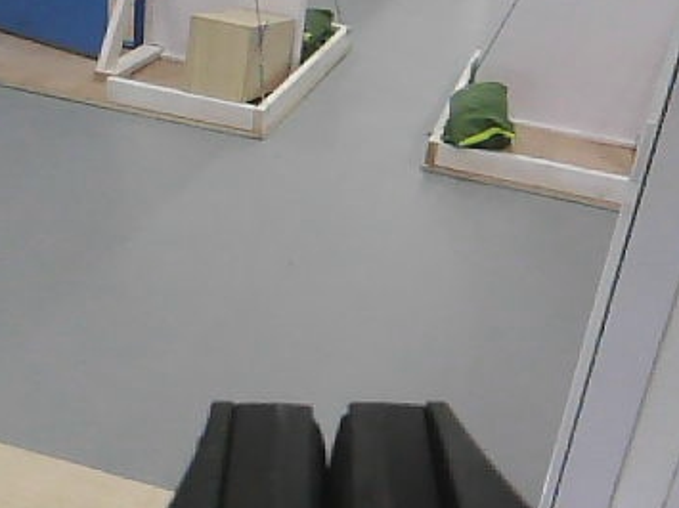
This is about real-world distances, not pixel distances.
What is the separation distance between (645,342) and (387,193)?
211.8cm

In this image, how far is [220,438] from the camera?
102 millimetres

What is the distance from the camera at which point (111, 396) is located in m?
1.740

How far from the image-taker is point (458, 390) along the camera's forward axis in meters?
1.888

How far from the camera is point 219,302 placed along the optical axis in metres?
2.062

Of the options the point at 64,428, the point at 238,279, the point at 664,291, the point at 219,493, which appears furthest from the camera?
the point at 238,279

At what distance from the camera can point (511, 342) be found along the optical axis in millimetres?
2063

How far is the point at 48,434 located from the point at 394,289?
0.874m

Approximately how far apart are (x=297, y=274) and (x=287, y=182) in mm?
512

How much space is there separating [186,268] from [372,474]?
2111 mm

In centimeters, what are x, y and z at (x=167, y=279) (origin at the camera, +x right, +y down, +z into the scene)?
(-38.3, 5.8, 211.7)

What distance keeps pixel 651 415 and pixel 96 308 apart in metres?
1.543

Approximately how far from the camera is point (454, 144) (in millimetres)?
2841

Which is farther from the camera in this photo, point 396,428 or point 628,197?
point 628,197

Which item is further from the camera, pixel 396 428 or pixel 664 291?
pixel 664 291

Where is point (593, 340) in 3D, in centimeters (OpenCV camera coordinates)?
(16.0, 5.5, 60.4)

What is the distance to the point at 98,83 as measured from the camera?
10.293ft

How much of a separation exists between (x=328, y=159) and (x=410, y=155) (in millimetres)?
275

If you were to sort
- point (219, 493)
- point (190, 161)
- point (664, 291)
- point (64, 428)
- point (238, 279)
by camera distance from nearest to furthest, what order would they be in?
point (219, 493) → point (664, 291) → point (64, 428) → point (238, 279) → point (190, 161)

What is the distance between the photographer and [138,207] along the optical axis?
2.421m

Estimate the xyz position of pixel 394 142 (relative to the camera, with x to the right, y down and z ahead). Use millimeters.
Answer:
(177, -357, 3026)

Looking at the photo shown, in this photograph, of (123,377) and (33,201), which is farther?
(33,201)

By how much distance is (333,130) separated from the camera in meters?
3.051
